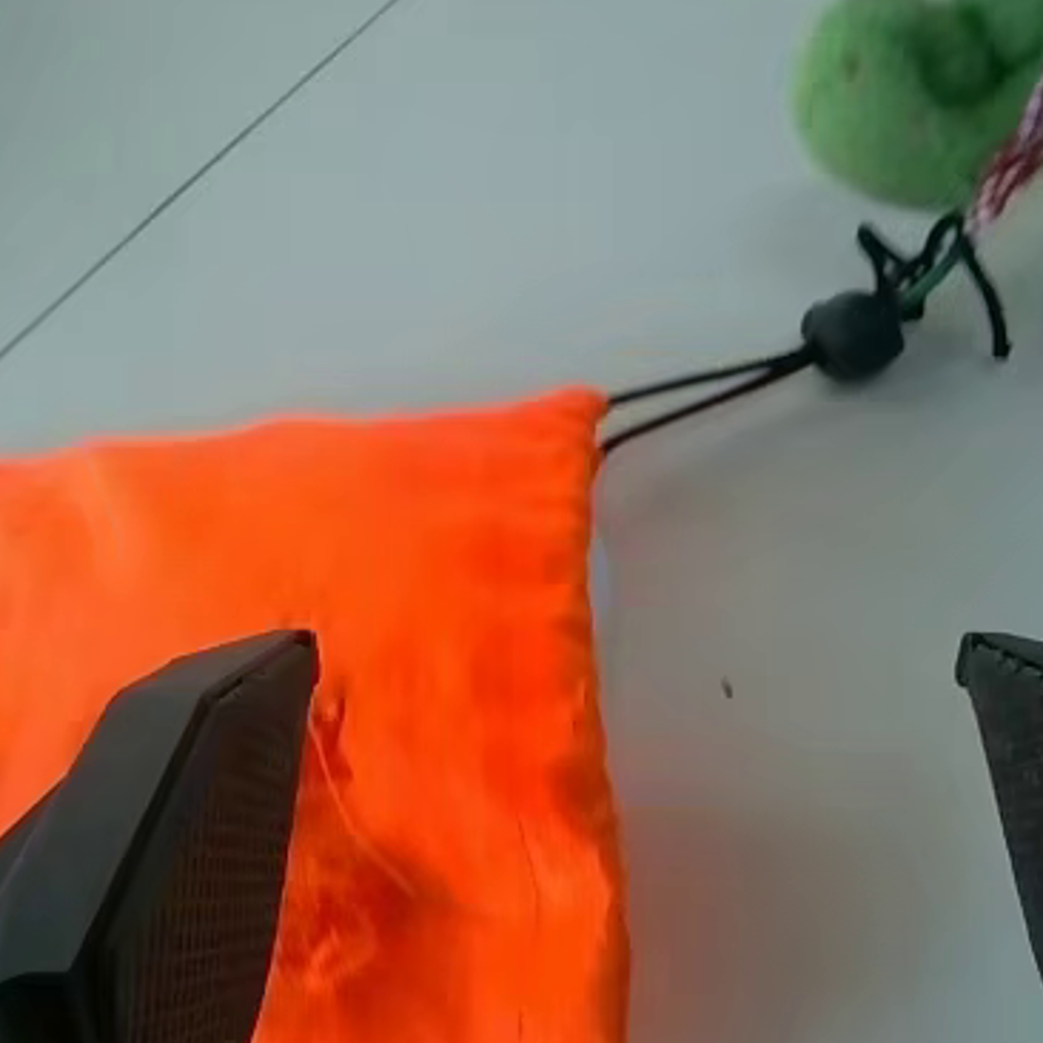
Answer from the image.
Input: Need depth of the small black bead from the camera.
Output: around 205 millimeters
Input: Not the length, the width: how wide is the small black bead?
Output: around 17 millimeters
